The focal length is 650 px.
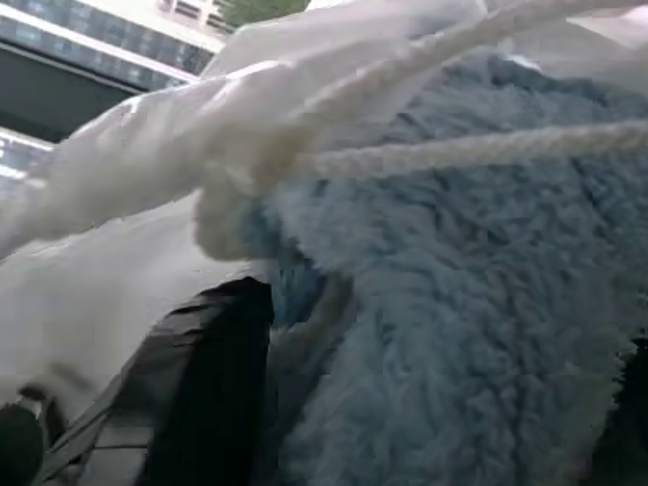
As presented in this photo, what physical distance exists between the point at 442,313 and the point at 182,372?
0.03 m

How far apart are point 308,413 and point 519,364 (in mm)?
26

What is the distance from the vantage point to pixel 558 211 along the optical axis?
66 mm

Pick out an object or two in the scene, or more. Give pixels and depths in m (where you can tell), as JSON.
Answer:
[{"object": "light-blue fluffy towel", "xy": [481, 344], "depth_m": 0.062}, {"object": "white cord", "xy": [514, 146]}]

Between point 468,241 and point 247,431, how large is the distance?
3.6cm

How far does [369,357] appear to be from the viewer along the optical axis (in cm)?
6.7

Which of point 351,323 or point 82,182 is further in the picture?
point 82,182

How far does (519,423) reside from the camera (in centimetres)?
6.0

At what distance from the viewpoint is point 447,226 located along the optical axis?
0.218ft

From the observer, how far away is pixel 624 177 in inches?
2.65

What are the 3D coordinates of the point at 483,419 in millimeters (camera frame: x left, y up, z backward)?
(-15, -17, -61)

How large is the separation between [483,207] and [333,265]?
17 millimetres

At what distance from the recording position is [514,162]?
0.07 meters

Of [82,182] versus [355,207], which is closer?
[355,207]

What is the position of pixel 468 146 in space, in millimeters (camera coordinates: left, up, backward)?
(-15, 10, -67)

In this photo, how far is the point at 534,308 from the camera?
6.4 cm

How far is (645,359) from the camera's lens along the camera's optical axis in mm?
71

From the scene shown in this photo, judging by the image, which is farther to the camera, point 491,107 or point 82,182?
point 82,182
